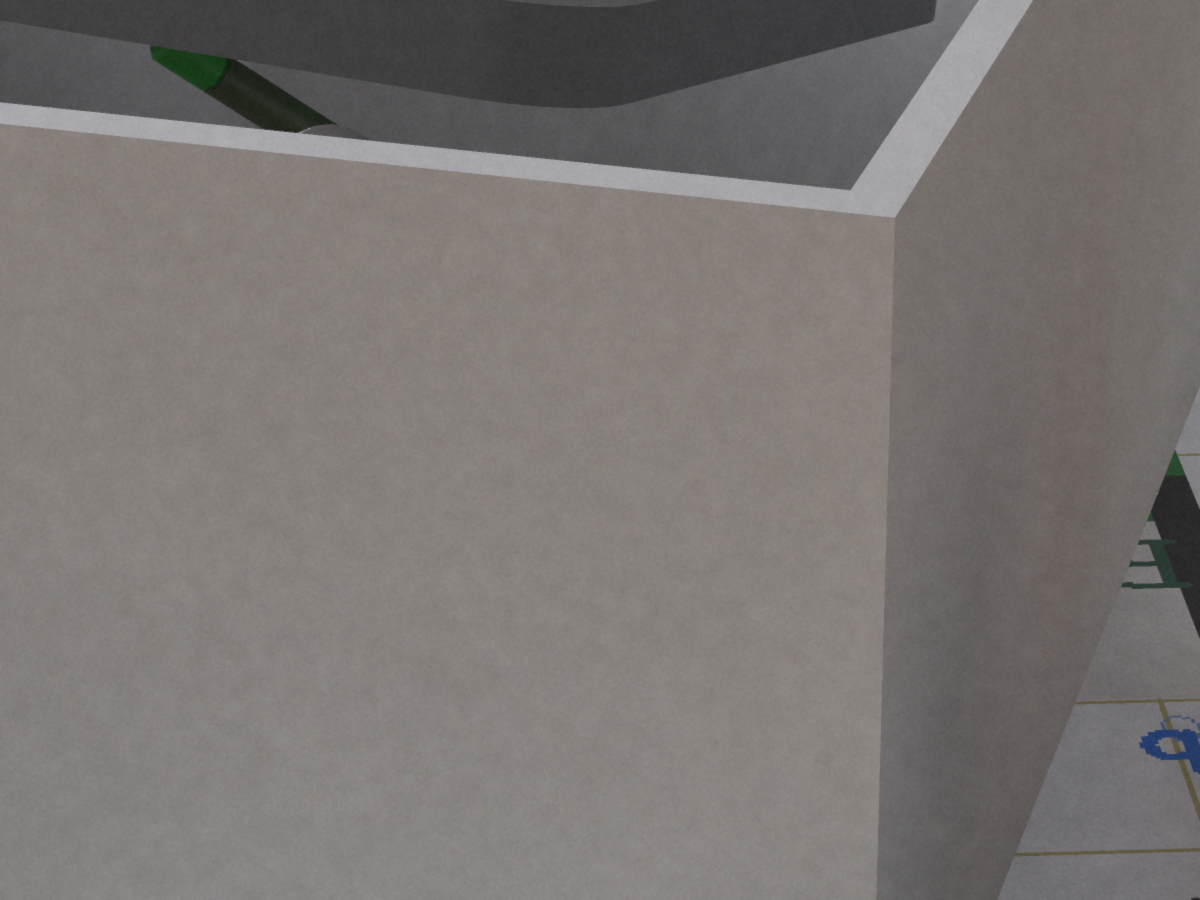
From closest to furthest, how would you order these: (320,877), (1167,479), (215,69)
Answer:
1. (320,877)
2. (215,69)
3. (1167,479)

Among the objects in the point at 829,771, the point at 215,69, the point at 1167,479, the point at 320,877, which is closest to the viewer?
the point at 829,771

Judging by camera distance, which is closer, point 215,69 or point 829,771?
point 829,771

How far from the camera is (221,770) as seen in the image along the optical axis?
58.2 cm

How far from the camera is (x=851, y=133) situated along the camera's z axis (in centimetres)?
91.1

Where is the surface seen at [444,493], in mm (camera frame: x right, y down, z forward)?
(-23, 6, 549)

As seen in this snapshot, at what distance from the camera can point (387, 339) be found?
1.774ft

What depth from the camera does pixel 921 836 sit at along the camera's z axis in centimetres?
58.6

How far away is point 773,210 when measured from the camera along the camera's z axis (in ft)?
1.69

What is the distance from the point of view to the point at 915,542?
55.2 centimetres

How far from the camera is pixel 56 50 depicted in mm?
839

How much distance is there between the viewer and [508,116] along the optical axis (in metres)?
0.94

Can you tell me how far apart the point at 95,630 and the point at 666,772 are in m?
0.09

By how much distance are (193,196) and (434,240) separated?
0.04m

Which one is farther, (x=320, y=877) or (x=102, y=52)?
(x=102, y=52)

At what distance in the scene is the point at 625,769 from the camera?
560mm

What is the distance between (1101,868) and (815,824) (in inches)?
5.45

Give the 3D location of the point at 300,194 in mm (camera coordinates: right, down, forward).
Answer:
(-43, -37, 535)

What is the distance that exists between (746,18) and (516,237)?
164 millimetres

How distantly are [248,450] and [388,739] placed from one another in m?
0.05

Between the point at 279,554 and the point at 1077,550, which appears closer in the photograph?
the point at 279,554

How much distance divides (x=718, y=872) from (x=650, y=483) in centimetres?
6.5

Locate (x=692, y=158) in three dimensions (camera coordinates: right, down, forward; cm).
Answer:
(2.3, -7.3, 92.7)
